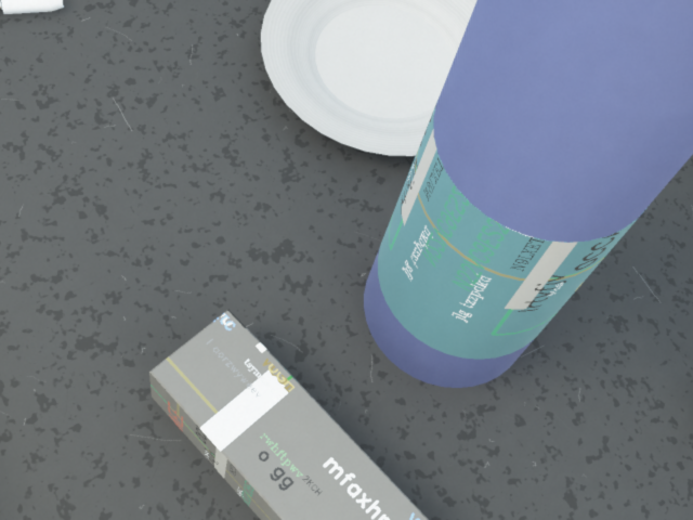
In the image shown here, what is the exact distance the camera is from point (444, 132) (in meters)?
0.343

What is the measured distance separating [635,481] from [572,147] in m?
0.238

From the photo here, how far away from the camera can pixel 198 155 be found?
51.9 cm

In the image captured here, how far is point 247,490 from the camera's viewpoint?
41.8 centimetres

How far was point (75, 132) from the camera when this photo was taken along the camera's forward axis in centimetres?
51.3

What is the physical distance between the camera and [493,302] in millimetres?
391

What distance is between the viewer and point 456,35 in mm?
575

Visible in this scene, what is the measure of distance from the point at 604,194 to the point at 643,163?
19 mm

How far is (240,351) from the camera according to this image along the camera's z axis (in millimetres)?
433

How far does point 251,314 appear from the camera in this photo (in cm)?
48.1

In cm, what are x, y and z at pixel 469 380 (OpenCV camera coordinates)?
(6.0, 5.9, 47.2)

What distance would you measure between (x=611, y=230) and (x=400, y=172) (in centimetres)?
20.4

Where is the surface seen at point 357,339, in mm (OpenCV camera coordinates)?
(6, 40, 483)

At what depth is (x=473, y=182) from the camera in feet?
1.104

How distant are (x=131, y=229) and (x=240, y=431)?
0.136 m

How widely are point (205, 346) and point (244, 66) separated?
7.57 inches

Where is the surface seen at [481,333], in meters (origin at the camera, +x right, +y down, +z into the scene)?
(0.058, 0.032, 0.417)

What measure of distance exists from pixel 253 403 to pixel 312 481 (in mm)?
43
